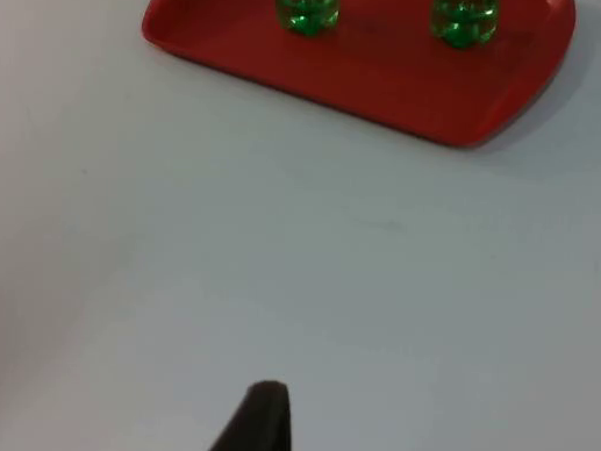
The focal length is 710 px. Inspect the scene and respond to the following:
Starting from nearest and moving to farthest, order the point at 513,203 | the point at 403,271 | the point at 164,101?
1. the point at 403,271
2. the point at 513,203
3. the point at 164,101

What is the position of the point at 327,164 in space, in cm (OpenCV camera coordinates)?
(2.1, -4.9, 56.2)

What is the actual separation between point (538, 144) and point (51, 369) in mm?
394

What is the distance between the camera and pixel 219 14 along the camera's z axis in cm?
70.5

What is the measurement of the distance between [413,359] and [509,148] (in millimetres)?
213

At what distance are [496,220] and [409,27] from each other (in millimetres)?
248

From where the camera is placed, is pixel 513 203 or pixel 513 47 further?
pixel 513 47

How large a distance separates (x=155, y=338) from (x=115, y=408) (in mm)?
51

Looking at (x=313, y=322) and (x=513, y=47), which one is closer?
(x=313, y=322)

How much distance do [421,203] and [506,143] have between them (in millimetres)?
97

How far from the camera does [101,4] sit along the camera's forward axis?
736 millimetres

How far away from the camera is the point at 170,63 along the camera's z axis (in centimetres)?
66.3

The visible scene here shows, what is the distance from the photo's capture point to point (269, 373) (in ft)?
1.443

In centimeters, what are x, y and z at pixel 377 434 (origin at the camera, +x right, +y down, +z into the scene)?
(4.5, 12.1, 40.9)

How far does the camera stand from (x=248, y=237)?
1.692ft

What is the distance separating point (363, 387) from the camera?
16.91 inches

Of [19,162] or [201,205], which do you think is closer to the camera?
[201,205]

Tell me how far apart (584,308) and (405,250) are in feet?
0.404

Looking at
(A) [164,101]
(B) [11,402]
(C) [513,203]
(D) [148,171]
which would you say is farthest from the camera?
(A) [164,101]

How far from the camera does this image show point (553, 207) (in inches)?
20.35

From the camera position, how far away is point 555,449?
39.6cm

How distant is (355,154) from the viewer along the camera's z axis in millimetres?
568

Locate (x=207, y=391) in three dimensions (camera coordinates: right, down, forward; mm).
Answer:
(-57, 102, 435)
